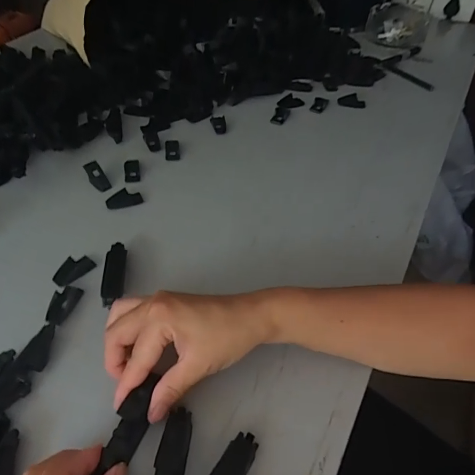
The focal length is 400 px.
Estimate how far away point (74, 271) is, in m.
0.384
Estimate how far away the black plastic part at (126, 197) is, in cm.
46.1
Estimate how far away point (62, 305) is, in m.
0.359
